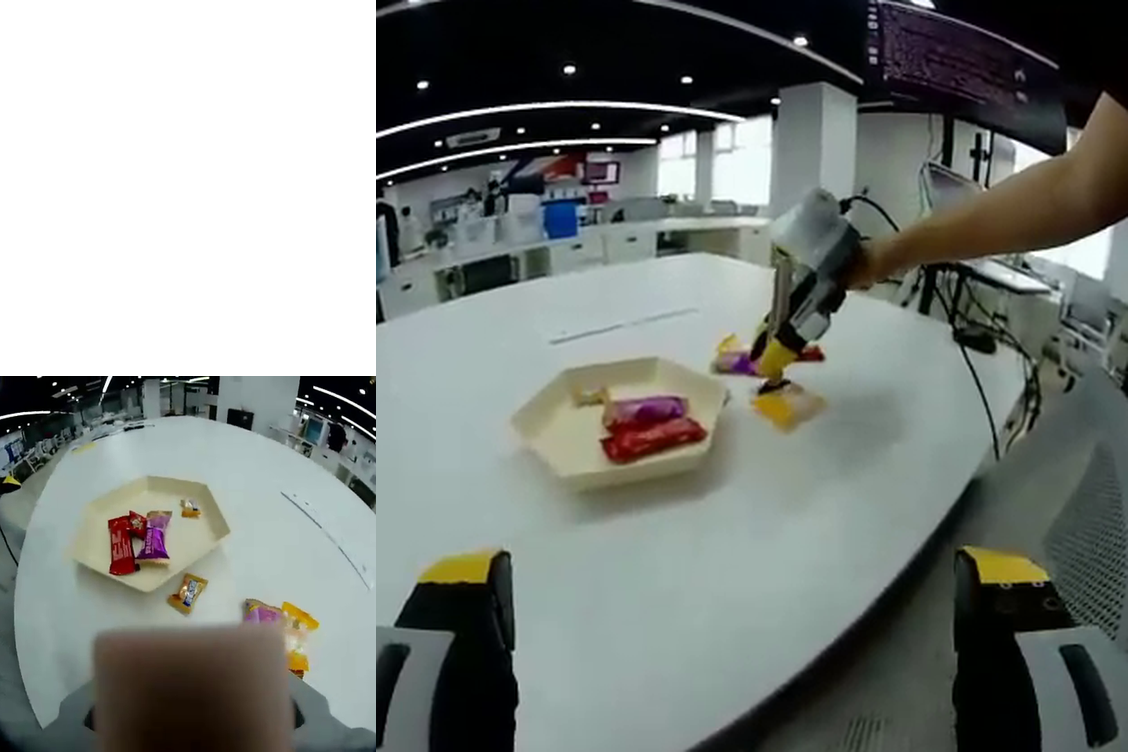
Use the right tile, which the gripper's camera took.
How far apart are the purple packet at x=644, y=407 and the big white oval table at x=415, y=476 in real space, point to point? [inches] about 10.1 inches
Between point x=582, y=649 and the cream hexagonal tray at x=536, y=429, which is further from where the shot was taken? the cream hexagonal tray at x=536, y=429
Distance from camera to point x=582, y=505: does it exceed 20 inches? nope
